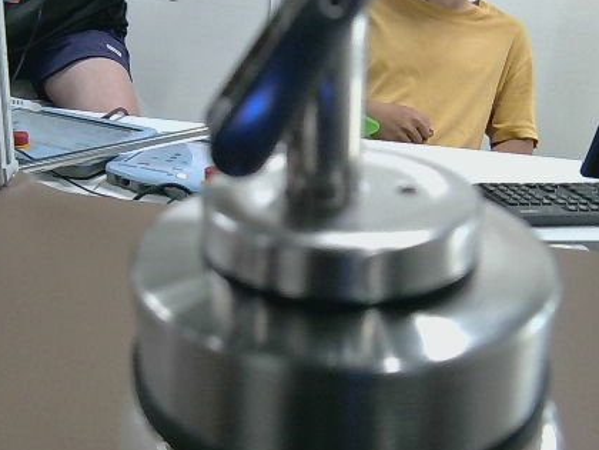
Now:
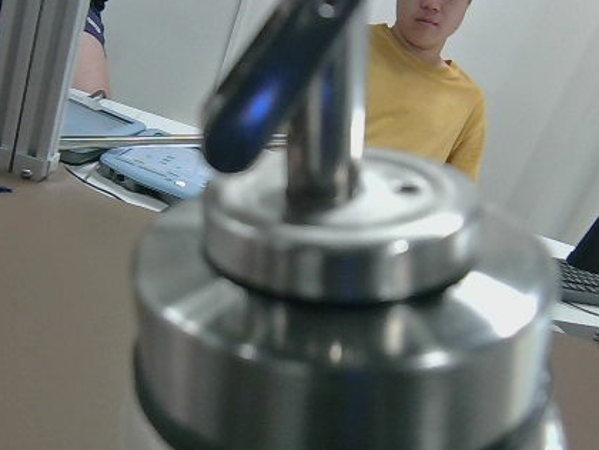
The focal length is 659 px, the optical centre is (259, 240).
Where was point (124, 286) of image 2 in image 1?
[62, 268]
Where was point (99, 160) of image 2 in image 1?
[105, 170]
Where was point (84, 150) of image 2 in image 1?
[91, 163]
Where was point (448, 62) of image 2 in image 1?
[476, 2]
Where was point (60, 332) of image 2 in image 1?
out of view
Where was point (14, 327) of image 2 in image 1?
out of view
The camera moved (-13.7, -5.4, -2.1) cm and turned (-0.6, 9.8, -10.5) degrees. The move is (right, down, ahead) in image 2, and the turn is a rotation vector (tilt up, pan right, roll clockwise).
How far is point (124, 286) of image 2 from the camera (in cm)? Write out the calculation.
In image 1: (62, 268)
Lens distortion: small
With the camera's turn undone = (62, 268) rotated by (0.6, -9.8, 10.5) degrees = (-69, 213)
Disparity in x = -69 - 124 = -193 px
Pixels from centre = -69 - 259 = -328 px
Depth = (focal length * move right - pixels from centre * move ahead) / disparity = (659 * (-13.7) - (-328) * (-2.1)) / (-193) = (-9028.3 - 688.8) / (-193) = -9717.1 / (-193) = 50.3 cm
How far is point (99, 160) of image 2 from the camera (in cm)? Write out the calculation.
In image 1: (105, 170)
Lens distortion: small
With the camera's turn undone = (105, 170) rotated by (0.6, -9.8, 10.5) degrees = (-2, 120)
Disparity in x = -2 - 99 = -101 px
Pixels from centre = -2 - 259 = -261 px
Depth = (focal length * move right - pixels from centre * move ahead) / disparity = (659 * (-13.7) - (-261) * (-2.1)) / (-101) = (-9028.3 - 548.1) / (-101) = -9576.4 / (-101) = 94.8 cm
